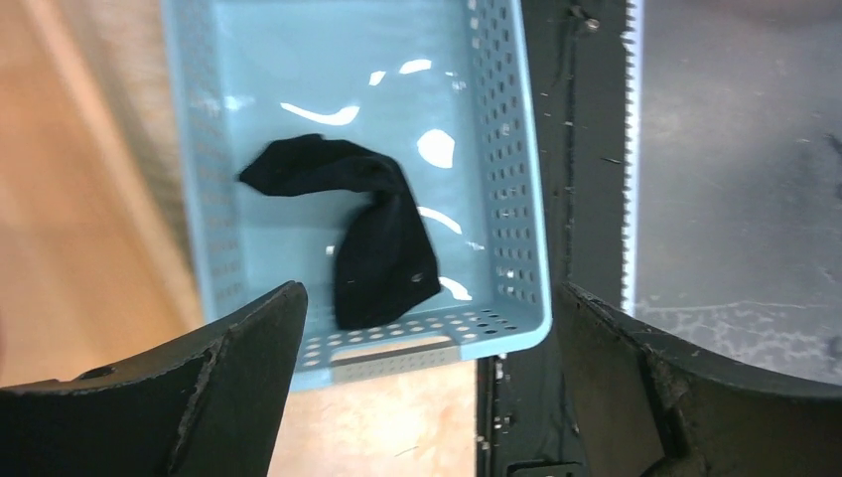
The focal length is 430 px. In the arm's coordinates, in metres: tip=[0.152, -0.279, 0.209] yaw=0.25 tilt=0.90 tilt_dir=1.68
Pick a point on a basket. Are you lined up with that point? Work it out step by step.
Basket: pixel (526, 199)
Spot straight below the gripper: (389, 268)
Offset right in the image ≈ 0.089 m
Offset up in the image ≈ 0.048 m
Image right, in the arm's axes = (cos(yaw), sin(yaw)) = (cos(0.25), sin(0.25)) = (0.969, 0.247)
Image up, in the arm's axes = (-sin(yaw), cos(yaw)) = (-0.247, 0.969)
Move = offset right × image right + offset up × image up = 0.089 × (0.969, 0.247) + 0.048 × (-0.247, 0.969) = (0.074, 0.068) m
New position = tip + move = (0.152, -0.279) + (0.074, 0.068) = (0.226, -0.211) m
Distance to move = √(0.074² + 0.068²) = 0.100 m
Lined up (within 0.02 m)? 0.100 ≥ 0.02, so no
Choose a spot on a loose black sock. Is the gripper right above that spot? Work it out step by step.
Loose black sock: pixel (370, 234)
Spot straight below the gripper: (389, 268)
Offset right in the image ≈ -0.014 m
Offset up in the image ≈ 0.025 m
Image right, in the arm's axes = (cos(yaw), sin(yaw)) = (cos(0.25), sin(0.25)) = (0.969, 0.247)
Image up, in the arm's axes = (-sin(yaw), cos(yaw)) = (-0.247, 0.969)
Move = offset right × image right + offset up × image up = -0.014 × (0.969, 0.247) + 0.025 × (-0.247, 0.969) = (-0.020, 0.021) m
New position = tip + move = (0.152, -0.279) + (-0.020, 0.021) = (0.132, -0.258) m
Distance to move = √((-0.020)² + 0.021²) = 0.029 m
Lined up (within 0.02 m)? 0.029 ≥ 0.02, so no
